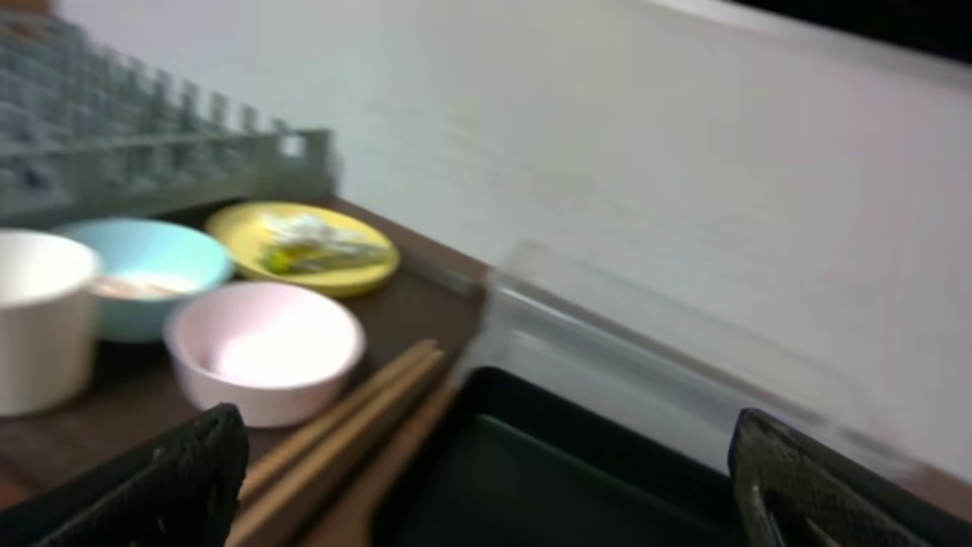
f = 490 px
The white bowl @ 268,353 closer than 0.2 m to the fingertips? No
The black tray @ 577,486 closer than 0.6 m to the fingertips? Yes
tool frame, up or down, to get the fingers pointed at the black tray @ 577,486 Down
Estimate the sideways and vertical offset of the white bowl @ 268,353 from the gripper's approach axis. Left by 0.162 m / down by 0.139 m
